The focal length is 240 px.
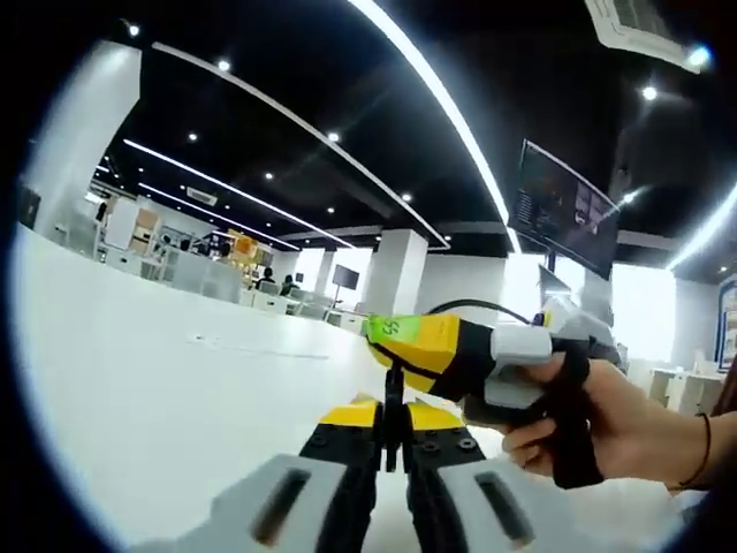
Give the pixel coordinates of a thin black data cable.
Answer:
[393, 392]

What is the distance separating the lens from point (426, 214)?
14.131ft

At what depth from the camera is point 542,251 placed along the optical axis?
13.651ft

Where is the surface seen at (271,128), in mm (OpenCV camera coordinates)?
(-1580, -2117, 2550)

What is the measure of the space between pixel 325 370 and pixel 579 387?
364 millimetres

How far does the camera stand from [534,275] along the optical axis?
419.3 centimetres

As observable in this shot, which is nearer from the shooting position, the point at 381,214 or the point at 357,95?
the point at 357,95

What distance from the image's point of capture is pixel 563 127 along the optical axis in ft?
5.151

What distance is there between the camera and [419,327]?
0.431ft

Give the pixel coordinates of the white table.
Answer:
(173,392)

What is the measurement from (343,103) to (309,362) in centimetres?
273.9

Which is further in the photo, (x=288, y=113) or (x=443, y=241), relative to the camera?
(x=443, y=241)

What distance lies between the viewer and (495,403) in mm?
106

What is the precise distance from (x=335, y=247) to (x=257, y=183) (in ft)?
8.728

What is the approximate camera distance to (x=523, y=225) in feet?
2.286

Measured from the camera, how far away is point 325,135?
7.952 ft

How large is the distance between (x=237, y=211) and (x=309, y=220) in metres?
2.179

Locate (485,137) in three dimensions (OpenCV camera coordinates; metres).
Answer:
(1.089, -1.603, 2.167)

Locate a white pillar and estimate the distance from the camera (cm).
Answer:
(397,271), 446.2 cm

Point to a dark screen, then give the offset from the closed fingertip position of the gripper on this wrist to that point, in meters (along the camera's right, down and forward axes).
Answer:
(564,213), offset (0.657, -0.305, 0.563)
